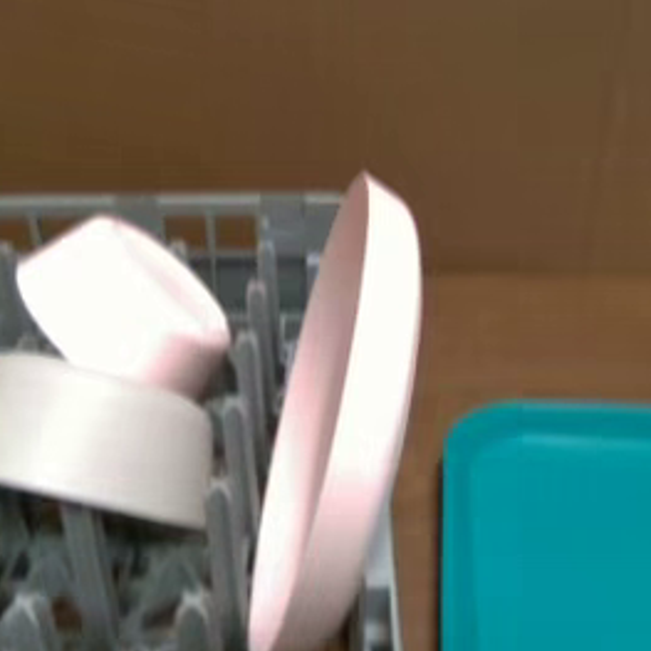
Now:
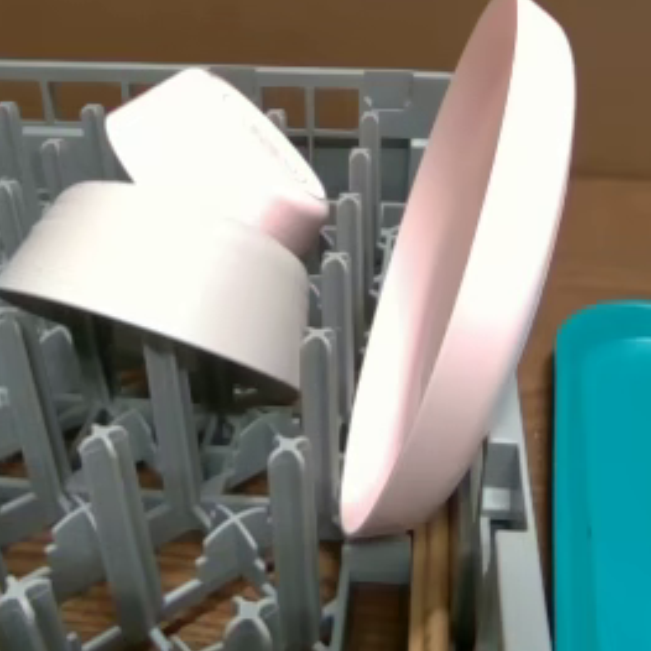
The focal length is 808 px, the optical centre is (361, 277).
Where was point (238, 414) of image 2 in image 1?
[154, 545]
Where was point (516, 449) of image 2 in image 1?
[387, 588]
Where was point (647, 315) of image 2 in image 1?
[525, 415]
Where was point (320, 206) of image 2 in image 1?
[222, 340]
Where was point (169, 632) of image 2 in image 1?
out of view
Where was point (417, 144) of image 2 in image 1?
[310, 265]
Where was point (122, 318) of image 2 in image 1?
[41, 487]
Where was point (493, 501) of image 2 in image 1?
[373, 635]
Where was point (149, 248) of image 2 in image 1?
[63, 420]
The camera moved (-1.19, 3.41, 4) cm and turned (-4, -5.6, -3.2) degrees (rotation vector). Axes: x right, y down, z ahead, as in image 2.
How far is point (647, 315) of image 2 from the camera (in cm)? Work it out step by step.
In image 1: (525, 415)
Lens distortion: small
With the camera's turn undone = (525, 415) rotated by (4, 5.6, 3.2) degrees = (600, 371)
Parallax in y = 371 - 315 = 56 px
Pixels from centre = 371 - 277 = 94 px
Depth = (focal length * move down - pixels from centre * move ahead) / parallax = (808 * 3.41 - 94 * 4) / 56 = (2755.28 - 376) / 56 = 2379.28 / 56 = 42.5 cm
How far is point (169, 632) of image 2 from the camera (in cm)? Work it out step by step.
In image 1: out of view, so can't triangulate
Estimated depth: about 26.8 cm
